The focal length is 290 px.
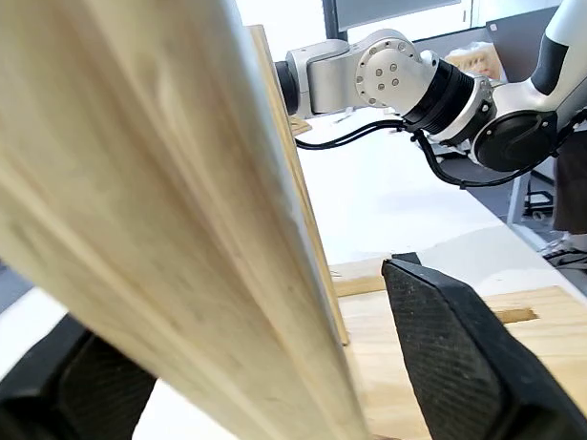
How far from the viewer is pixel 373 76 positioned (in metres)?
0.28

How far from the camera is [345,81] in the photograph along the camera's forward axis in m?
0.28

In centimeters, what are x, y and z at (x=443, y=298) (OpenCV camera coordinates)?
(3.3, 1.7, 6.3)

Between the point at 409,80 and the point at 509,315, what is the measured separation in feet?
0.73

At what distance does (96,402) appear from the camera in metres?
0.05

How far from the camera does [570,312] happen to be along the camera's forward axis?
0.746ft

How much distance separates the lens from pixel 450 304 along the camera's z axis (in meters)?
0.06

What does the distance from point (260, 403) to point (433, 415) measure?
42 millimetres

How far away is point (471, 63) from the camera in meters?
0.94

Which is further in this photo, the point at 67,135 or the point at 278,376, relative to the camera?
the point at 278,376

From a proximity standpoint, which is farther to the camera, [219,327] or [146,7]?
[219,327]

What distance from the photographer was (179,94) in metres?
0.04

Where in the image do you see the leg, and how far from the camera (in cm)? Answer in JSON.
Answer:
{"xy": [177, 231], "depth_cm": 4.6}

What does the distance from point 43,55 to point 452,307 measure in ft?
0.26

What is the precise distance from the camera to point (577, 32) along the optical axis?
249mm

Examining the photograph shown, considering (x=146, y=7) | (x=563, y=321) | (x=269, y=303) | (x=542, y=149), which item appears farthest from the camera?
(x=542, y=149)

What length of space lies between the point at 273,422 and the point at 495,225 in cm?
37.0

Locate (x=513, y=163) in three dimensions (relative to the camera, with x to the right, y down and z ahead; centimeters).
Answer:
(22.5, -5.7, 30.3)
